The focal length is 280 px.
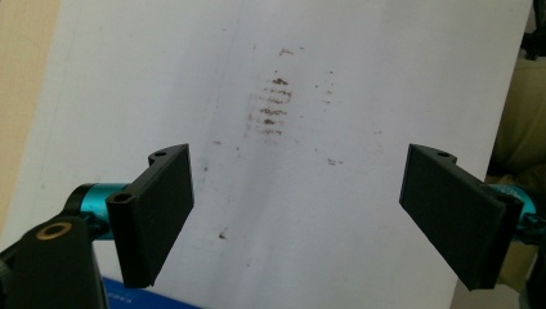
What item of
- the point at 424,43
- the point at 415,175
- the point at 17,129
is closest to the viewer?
the point at 415,175

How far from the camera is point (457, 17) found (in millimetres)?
291

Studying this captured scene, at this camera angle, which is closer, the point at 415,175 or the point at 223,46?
the point at 415,175

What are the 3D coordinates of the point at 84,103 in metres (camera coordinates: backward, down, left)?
(-0.309, -0.056, 0.209)

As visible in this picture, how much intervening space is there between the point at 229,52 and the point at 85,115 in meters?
0.176

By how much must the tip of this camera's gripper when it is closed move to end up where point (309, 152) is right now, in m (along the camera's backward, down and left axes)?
(-0.187, -0.008, -0.030)

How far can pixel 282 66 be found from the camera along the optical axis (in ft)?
0.983

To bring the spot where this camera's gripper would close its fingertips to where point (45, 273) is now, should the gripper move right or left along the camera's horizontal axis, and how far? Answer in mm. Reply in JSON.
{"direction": "left", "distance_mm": 53}

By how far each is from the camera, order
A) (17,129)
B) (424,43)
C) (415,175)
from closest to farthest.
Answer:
(415,175) < (424,43) < (17,129)

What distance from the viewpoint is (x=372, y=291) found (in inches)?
11.76

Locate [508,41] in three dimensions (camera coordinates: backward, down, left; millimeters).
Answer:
(-289, -117, -247)

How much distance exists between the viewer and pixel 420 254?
0.972 feet

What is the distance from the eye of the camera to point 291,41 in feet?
0.980

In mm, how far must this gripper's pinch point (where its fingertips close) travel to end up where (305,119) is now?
194

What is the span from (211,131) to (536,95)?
469mm

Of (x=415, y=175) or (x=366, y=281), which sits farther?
(x=366, y=281)

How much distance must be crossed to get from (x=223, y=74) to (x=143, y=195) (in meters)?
0.251

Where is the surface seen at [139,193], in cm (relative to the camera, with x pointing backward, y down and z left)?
(-7.1, 1.0, 3.4)

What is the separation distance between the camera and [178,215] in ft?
0.307

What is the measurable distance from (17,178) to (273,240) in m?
0.300

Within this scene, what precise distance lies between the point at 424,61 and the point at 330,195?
173 millimetres

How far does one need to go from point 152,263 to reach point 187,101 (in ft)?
0.826

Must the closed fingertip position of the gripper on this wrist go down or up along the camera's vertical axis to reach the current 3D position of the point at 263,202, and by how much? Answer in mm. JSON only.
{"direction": "down", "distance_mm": 46}

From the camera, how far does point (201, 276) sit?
1.004 ft

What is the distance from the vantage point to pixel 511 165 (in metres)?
0.466

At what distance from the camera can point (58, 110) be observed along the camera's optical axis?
1.017 feet
